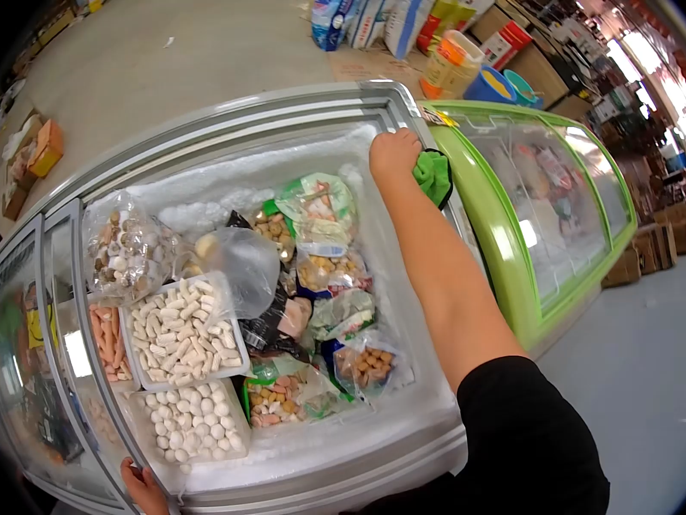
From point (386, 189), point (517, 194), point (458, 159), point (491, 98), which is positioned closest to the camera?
point (386, 189)

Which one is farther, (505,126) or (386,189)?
(505,126)

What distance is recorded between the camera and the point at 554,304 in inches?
17.15

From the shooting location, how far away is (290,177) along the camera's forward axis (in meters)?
0.609

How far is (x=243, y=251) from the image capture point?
54.3 cm

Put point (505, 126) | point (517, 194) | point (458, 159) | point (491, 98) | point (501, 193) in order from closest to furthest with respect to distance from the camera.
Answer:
1. point (501, 193)
2. point (458, 159)
3. point (505, 126)
4. point (517, 194)
5. point (491, 98)

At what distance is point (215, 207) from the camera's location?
56.1cm

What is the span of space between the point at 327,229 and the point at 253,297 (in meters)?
0.270

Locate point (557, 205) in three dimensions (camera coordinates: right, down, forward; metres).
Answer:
(0.834, -0.214, 0.763)

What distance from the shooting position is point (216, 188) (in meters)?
0.501

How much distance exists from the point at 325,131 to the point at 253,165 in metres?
0.159

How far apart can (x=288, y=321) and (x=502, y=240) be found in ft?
1.572

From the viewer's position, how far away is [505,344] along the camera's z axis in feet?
0.666

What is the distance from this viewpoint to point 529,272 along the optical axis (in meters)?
0.396

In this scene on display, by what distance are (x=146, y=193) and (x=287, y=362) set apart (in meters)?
0.501

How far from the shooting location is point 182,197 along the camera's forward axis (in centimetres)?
47.2

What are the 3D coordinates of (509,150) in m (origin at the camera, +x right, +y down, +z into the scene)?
(0.542, -0.358, 0.686)

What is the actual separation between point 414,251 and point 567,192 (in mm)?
967

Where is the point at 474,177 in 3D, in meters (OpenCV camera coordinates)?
(0.252, -0.157, 0.449)

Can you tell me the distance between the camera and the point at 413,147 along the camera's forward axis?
1.350 feet

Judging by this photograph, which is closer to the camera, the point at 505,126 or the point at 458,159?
the point at 458,159

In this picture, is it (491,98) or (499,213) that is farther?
(491,98)

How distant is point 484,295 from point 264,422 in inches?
23.54
